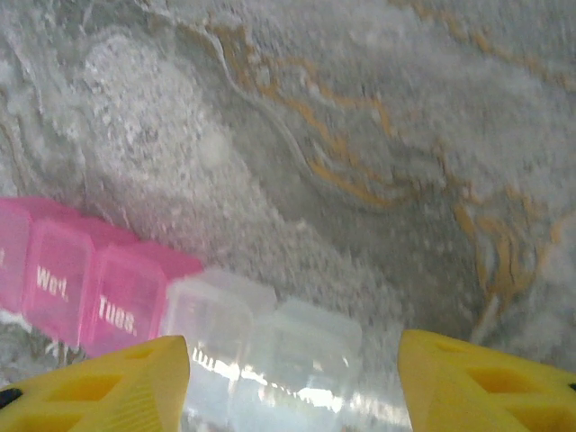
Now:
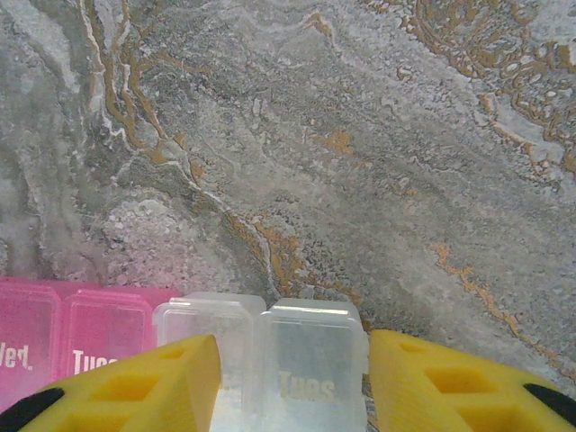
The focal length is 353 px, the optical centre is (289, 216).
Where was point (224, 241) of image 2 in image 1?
[181, 52]
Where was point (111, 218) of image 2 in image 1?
[87, 66]
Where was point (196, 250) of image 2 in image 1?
[160, 70]
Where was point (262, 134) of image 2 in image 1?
out of view
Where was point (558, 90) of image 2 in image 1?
out of view
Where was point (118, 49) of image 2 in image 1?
out of view
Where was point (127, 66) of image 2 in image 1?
out of view
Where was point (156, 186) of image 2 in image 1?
[116, 22]
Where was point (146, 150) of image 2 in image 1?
out of view
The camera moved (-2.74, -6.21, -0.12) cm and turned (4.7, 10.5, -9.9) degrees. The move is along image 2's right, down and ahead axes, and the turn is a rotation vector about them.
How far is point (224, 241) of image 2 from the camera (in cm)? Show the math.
Same point in image 1: (181, 52)
Lens distortion: small
Corrected for the turn = (181, 52) rotated by (-4.7, -10.5, 9.9) degrees = (141, 54)
Shift in y = 54 - 241 = -187 px
Pixels from centre = 54 - 216 = -162 px
Depth = (focal length * move down - pixels from centre * move ahead) / shift = (353 * (-6.21) - (-162) * (-0.12)) / (-187) = (-2192.13 - 19.44) / (-187) = -2211.57 / (-187) = 11.8 cm
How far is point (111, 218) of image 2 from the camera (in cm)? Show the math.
Same point in image 1: (87, 66)
Lens distortion: small
Corrected for the turn = (87, 66) rotated by (-4.7, -10.5, 9.9) degrees = (31, 42)
Shift in y = 42 - 218 = -176 px
Pixels from centre = 42 - 216 = -174 px
Depth = (focal length * move down - pixels from centre * move ahead) / shift = (353 * (-6.21) - (-174) * (-0.12)) / (-176) = (-2192.13 - 20.88) / (-176) = -2213.01 / (-176) = 12.6 cm
